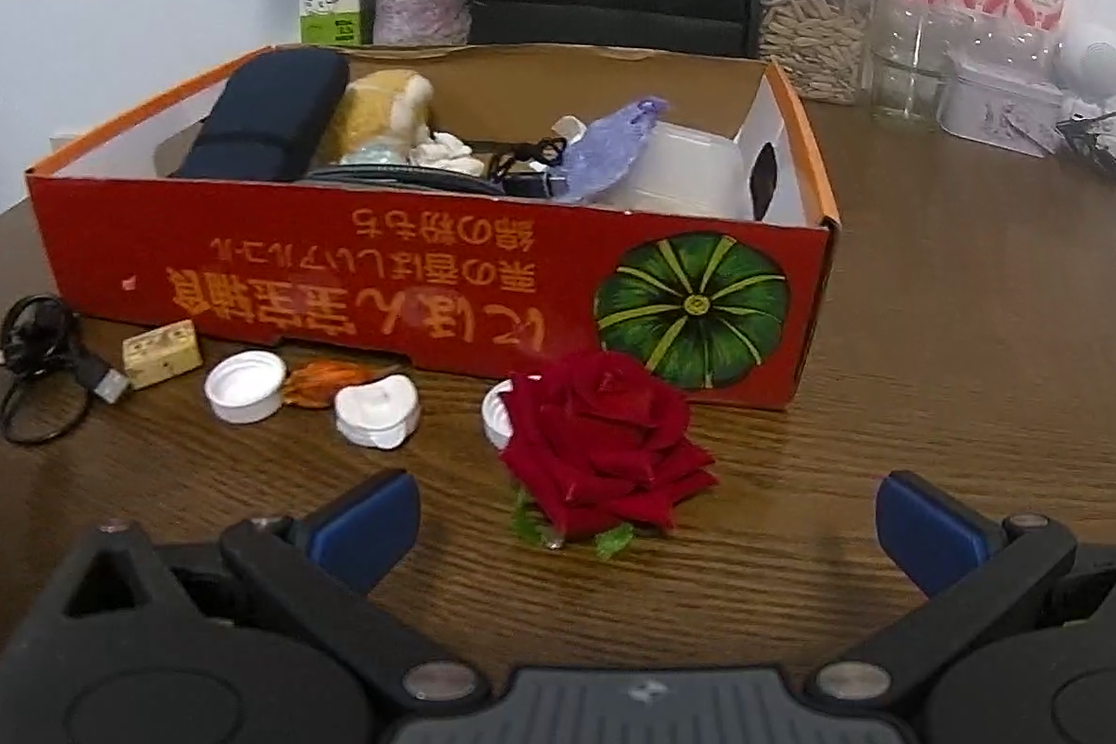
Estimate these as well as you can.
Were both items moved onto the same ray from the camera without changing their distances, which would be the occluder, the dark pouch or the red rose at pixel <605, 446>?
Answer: the red rose
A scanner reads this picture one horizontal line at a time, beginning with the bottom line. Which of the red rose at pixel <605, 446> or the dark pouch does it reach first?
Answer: the red rose
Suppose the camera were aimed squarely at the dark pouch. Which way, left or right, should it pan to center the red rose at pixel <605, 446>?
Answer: right
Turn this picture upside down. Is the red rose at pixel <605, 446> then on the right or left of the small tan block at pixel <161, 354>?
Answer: left
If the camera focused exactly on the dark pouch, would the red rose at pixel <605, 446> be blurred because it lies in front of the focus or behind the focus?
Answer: in front of the focus
